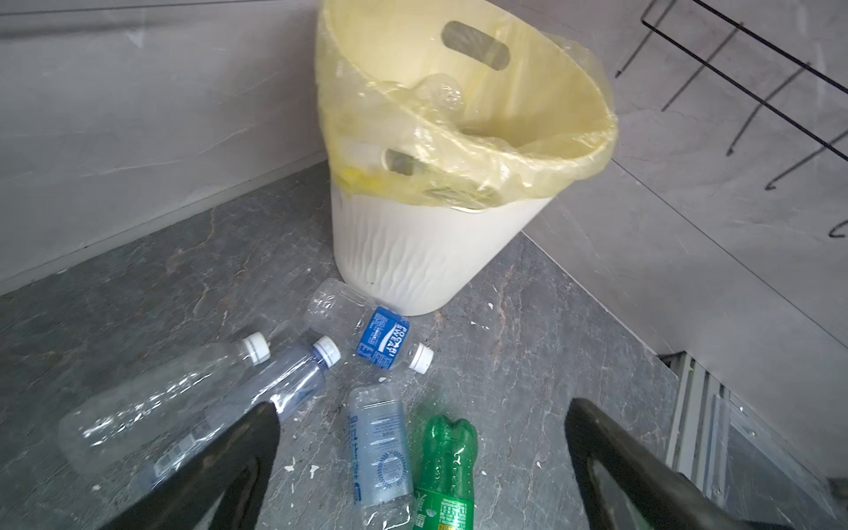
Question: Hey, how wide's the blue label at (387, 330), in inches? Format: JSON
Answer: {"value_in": 1.8}

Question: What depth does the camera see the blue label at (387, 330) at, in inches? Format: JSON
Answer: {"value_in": 13.9}

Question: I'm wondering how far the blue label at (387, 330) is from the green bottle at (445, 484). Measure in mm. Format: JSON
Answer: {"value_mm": 157}

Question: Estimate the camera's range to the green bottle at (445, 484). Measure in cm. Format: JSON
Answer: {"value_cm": 29.8}

